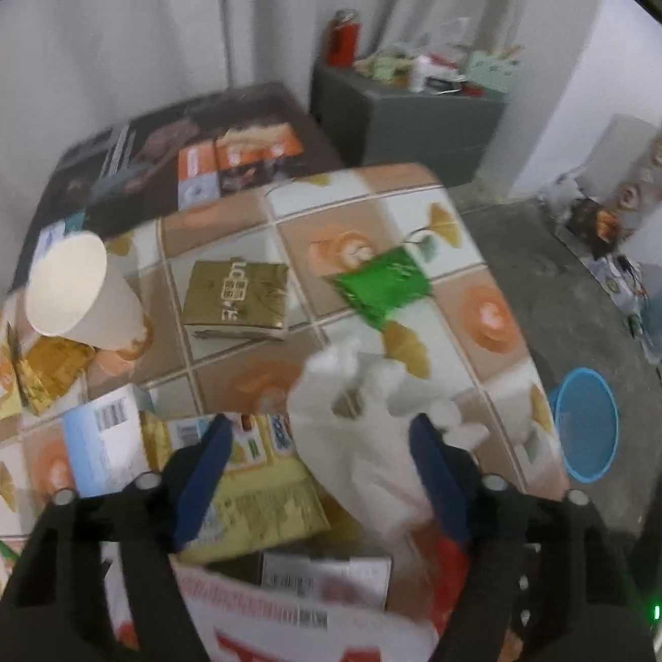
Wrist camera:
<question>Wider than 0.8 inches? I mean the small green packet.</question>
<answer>Yep.</answer>
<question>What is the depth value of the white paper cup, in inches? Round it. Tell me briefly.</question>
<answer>About 6 inches from the camera.</answer>
